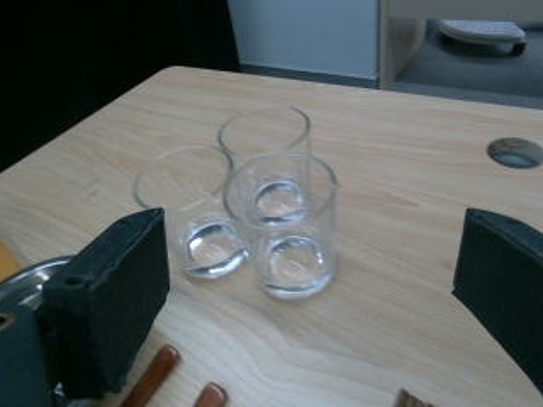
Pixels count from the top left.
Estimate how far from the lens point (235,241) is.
30.2 centimetres.

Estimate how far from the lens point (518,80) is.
146.9 centimetres.

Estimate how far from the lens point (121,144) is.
48.1 centimetres.

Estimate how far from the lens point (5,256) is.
35.1 centimetres.

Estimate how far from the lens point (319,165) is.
24.6 centimetres.

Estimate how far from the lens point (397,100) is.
44.4 centimetres.

